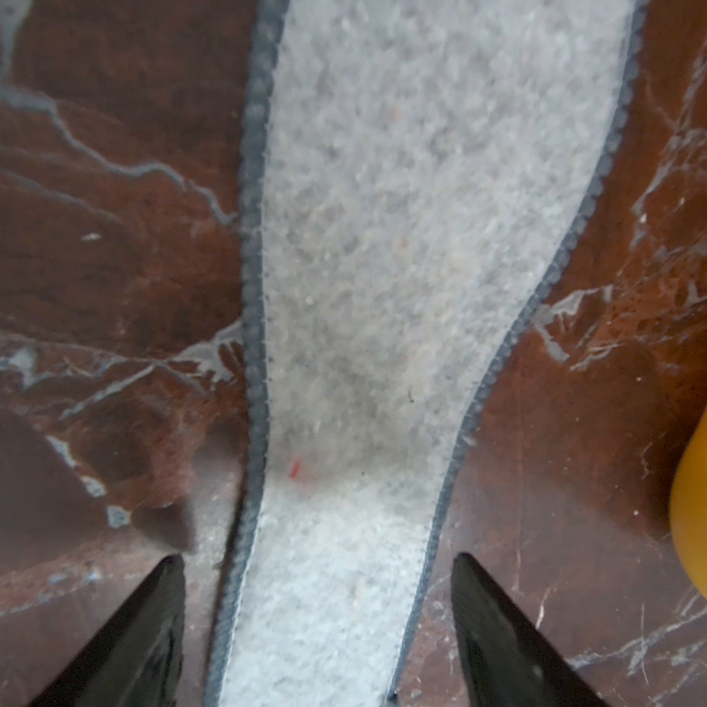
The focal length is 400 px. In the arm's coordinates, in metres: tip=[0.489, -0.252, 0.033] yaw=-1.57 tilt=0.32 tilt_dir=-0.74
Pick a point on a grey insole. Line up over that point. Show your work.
Grey insole: at (400, 214)
Spot straight below the gripper: (314, 548)
Gap right in the image ≈ 0.019 m
Gap up in the image ≈ 0.078 m
Image right, in the arm's axes = (cos(yaw), sin(yaw)) = (cos(-1.57), sin(-1.57)) = (0.001, -1.000)
Image up, in the arm's axes = (-sin(yaw), cos(yaw)) = (1.000, 0.001)
Move = gap right * image right + gap up * image up = 0.019 * (0.001, -1.000) + 0.078 * (1.000, 0.001) = (0.078, -0.019) m
New position = tip + move = (0.489, -0.252) + (0.078, -0.019) = (0.567, -0.271) m
Length of the move = sqrt(0.078^2 + (-0.019)^2) = 0.080 m
Lined up before moving (within 0.02 m)? 0.080 >= 0.02, so no
